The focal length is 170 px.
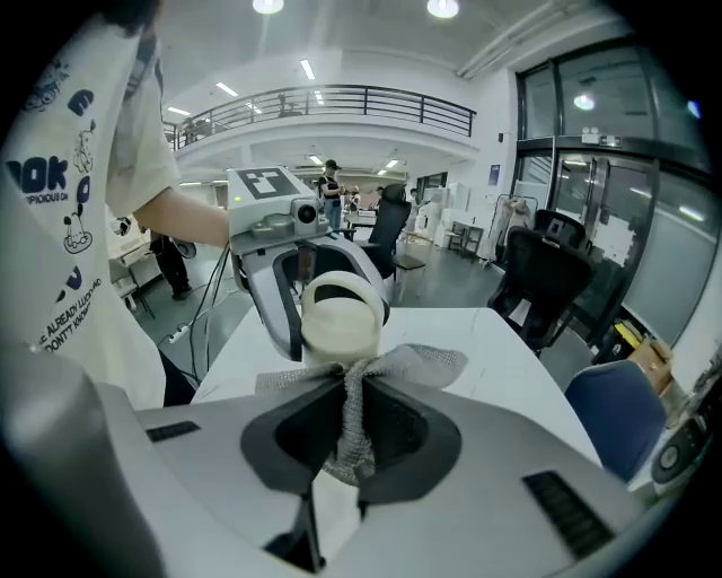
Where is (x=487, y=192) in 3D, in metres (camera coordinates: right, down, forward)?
(2.731, -2.080, 2.724)

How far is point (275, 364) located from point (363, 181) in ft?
18.118

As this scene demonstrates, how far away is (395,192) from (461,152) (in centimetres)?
349.0

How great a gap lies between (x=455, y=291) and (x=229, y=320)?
2740mm

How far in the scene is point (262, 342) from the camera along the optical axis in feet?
1.014

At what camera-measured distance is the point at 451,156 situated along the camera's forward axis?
3.132 meters

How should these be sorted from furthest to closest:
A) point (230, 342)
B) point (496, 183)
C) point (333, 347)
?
point (496, 183)
point (230, 342)
point (333, 347)

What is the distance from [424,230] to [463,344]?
4553 millimetres

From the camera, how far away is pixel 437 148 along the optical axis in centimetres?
285.3

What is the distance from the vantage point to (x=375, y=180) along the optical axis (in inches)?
179.42

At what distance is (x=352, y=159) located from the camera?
13.925ft

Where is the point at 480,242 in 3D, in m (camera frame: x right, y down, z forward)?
(2.665, -1.084, 3.135)

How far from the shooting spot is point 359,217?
2.287 meters

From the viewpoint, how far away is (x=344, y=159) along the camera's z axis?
13.929 ft

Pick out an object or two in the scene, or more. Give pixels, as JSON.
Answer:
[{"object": "grey mesh cloth", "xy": [359, 395]}]

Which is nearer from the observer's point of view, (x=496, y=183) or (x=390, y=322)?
(x=390, y=322)

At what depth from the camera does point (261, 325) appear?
13.75 inches

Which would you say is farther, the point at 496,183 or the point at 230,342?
the point at 496,183
